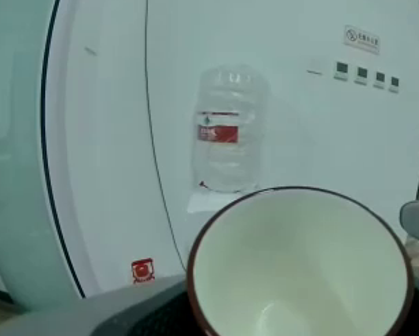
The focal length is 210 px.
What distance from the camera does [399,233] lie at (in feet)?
3.488

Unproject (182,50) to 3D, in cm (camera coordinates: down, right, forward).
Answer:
(-49.8, -14.2, 86.8)

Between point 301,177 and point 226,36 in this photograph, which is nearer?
point 226,36

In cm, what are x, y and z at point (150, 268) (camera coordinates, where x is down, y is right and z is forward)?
(47.9, -30.8, 102.3)

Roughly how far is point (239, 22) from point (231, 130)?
1.799ft

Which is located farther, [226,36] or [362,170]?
[362,170]

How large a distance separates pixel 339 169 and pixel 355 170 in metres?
0.112

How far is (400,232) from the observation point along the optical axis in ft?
3.472

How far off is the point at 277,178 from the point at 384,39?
1.064m

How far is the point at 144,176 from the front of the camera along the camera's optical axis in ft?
3.229

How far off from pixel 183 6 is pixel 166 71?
0.306m

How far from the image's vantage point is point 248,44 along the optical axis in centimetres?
85.7

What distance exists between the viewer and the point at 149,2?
823 millimetres

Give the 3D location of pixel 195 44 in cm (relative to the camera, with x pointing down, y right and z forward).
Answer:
(-52.7, -9.3, 86.2)

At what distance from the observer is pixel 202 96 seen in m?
0.733

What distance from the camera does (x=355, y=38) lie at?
80.4cm

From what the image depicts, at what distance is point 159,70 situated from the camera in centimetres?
88.9

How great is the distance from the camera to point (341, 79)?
0.864m

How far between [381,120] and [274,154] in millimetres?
706

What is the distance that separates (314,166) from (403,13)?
121.1cm
